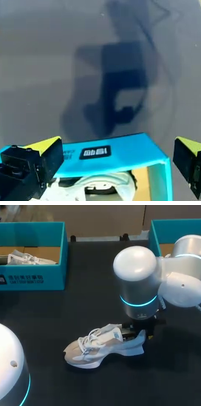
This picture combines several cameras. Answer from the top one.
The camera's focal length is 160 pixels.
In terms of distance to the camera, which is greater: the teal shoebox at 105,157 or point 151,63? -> point 151,63
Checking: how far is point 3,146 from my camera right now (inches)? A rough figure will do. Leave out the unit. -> 14
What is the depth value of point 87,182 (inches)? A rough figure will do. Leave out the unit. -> 10
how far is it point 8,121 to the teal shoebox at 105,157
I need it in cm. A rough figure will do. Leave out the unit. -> 27
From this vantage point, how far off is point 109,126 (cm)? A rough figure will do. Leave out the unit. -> 35
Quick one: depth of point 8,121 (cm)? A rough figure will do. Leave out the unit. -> 36
